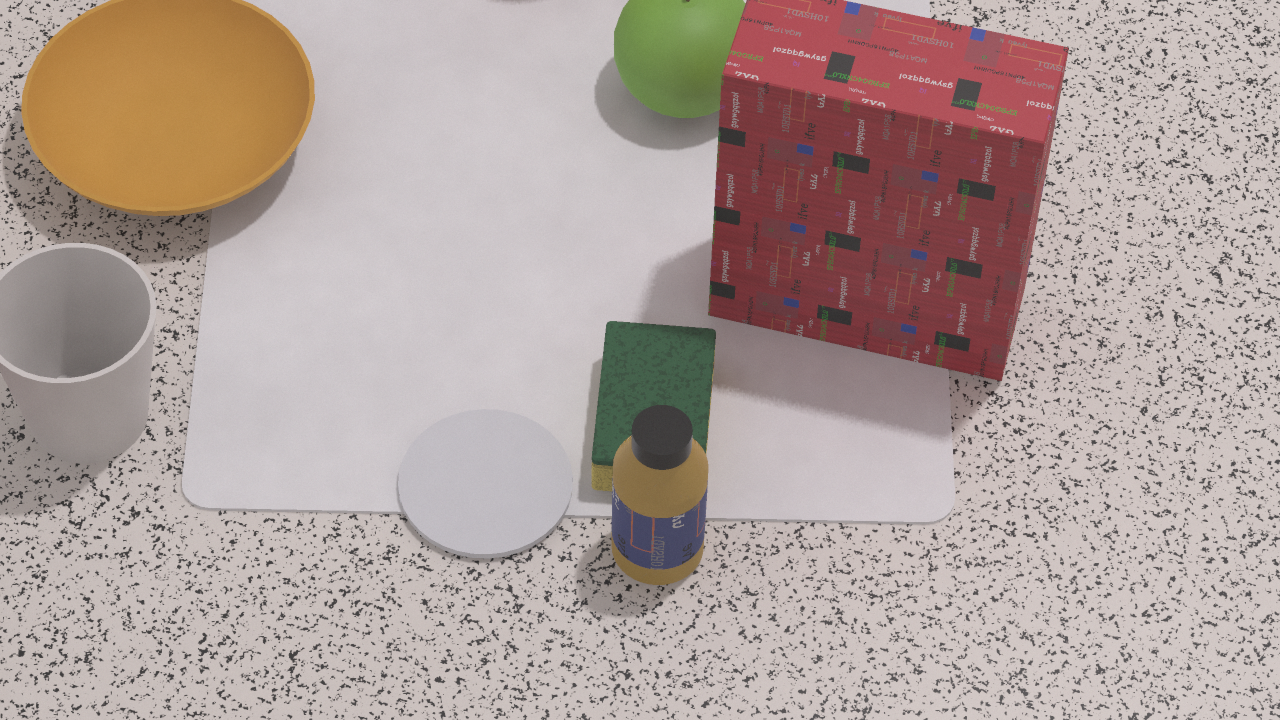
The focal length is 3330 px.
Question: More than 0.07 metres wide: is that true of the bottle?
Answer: no

